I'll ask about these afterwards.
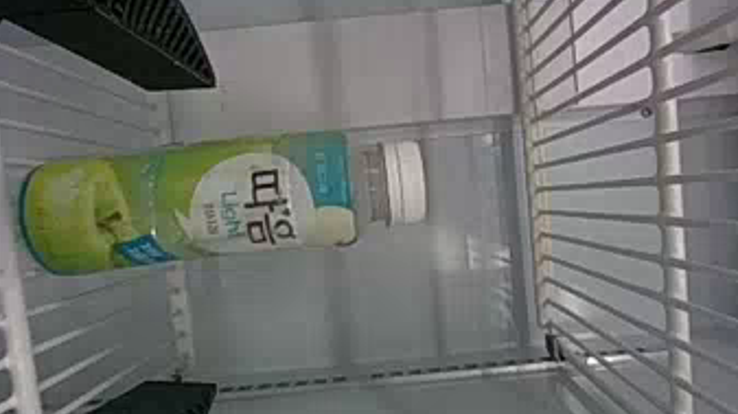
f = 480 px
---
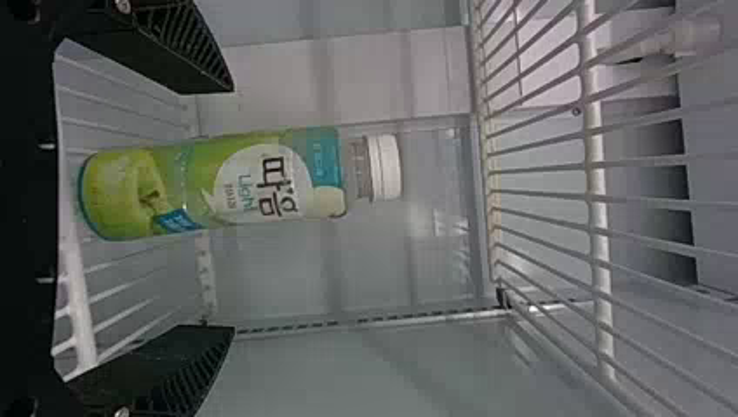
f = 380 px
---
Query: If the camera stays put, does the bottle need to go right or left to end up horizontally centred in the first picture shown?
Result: right
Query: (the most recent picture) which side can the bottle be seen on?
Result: left
